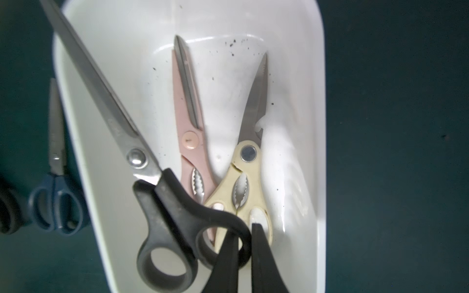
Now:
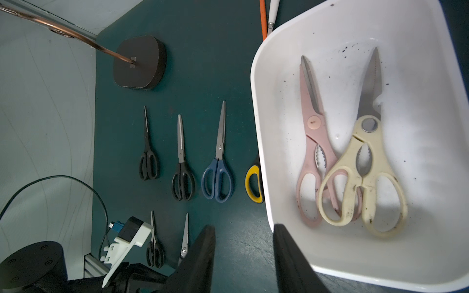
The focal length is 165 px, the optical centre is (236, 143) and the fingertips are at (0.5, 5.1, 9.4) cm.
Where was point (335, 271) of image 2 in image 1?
out of view
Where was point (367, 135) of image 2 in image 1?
[245, 165]
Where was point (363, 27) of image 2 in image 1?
[251, 21]
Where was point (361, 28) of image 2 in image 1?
[248, 21]
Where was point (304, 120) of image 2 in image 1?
[178, 135]
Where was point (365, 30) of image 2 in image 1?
[253, 26]
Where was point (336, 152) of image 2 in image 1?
[216, 177]
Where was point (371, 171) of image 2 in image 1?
[246, 204]
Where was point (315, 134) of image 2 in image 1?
[192, 155]
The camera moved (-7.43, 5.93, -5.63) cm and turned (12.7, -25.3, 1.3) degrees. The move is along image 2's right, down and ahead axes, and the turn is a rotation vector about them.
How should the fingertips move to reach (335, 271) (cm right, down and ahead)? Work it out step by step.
In image 1: out of view, so can't triangulate
Depth by eye: about 15.9 cm
Right of the camera: about 9.6 cm
Down from the camera: about 11.6 cm
Offset = (right, down, depth) - fingertips = (9.6, 11.6, 15.9) - (0.5, 5.1, 9.4) = (9.1, 6.5, 6.5) cm
Between the fingers? no
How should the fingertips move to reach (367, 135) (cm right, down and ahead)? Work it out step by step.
In image 1: (245, 165)
Lens distortion: small
Without the rotation = (245, 165) rotated by (-12.7, 25.3, -1.3) degrees = (330, 210)
Shift in y = 210 - 135 = 75 px
Pixels from centre = 210 - 143 = 67 px
Depth = (focal length * move down - pixels from centre * move ahead) / shift = (165 * 5.93 - 67 * (-5.63)) / 75 = (978.45 - (-377.21)) / 75 = 1355.66 / 75 = 18.1 cm
Right of the camera = (x - centre x) * depth / focal length = (367 - 236) * 18.1 / 165 = 14.4 cm
Down from the camera = (y - centre y) * depth / focal length = (135 - 143) * 18.1 / 165 = -0.9 cm
Offset = (right, down, depth) - fingertips = (14.4, -0.9, 18.1) - (0.5, 5.1, 9.4) = (13.9, -6.0, 8.7) cm
Between the fingers? no
